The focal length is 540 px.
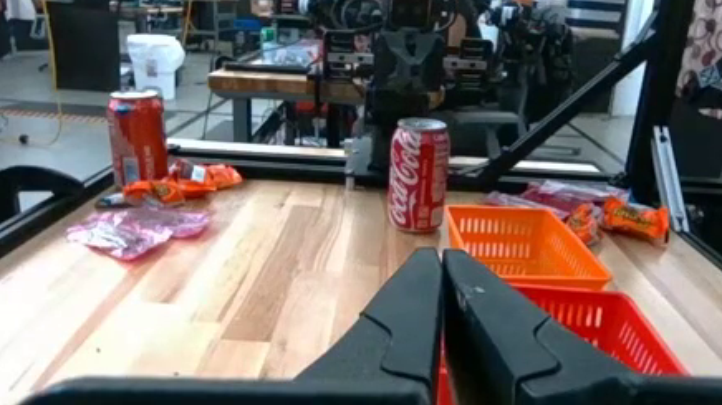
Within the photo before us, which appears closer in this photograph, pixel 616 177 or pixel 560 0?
pixel 616 177

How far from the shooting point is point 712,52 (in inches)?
122.42

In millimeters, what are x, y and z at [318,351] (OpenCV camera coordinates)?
(-31, 111, 409)

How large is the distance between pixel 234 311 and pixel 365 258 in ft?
0.49

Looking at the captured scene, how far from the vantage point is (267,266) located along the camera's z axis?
20.93 inches

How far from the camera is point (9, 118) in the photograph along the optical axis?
439.5 cm

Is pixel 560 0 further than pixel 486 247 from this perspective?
Yes

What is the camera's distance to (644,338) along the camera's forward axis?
13.60 inches

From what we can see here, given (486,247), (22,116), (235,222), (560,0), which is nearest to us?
(486,247)

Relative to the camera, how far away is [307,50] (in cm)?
203.1

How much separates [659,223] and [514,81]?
4.292 ft

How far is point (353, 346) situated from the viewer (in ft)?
0.22

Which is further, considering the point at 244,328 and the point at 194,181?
the point at 194,181

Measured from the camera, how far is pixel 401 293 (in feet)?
0.27

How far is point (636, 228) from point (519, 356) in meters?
0.64

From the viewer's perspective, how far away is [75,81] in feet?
17.26

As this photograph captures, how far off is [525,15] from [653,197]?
121.0cm

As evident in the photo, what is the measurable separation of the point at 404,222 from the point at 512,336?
0.55 metres

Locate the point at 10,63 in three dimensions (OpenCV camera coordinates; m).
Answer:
(-3.444, -1.376, 5.435)

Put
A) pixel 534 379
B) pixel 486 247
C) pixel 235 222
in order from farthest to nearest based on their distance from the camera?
pixel 235 222, pixel 486 247, pixel 534 379

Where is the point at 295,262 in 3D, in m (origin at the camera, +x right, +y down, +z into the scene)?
(-0.064, 0.059, 0.545)

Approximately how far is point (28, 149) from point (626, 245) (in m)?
3.95

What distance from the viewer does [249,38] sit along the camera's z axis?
5459 millimetres
